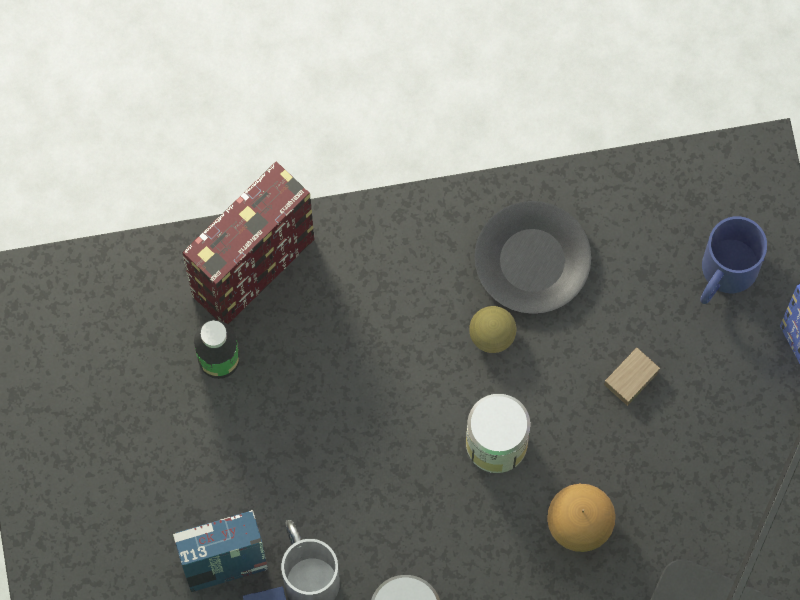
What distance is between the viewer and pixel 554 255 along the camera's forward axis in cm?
430.6

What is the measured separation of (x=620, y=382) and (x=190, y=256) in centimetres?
55.0

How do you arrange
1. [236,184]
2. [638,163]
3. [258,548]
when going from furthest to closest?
[236,184] > [638,163] > [258,548]

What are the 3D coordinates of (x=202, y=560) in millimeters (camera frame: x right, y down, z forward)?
(-226, 298, 4040)

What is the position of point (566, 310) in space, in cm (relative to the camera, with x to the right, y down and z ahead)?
(20.2, 1.3, 429.3)

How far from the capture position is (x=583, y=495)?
4164 millimetres

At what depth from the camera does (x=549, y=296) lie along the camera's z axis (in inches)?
168.76

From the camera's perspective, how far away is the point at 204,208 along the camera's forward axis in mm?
5079

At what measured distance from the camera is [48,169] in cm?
509.4

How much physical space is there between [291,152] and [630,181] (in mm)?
886

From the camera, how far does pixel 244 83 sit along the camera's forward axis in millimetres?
5127

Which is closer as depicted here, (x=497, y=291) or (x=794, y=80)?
(x=497, y=291)

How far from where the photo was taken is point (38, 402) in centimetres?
426.5

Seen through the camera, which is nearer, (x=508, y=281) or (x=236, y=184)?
(x=508, y=281)

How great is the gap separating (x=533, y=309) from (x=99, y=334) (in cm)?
52.6

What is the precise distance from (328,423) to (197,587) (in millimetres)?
256

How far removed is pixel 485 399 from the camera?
415.3cm
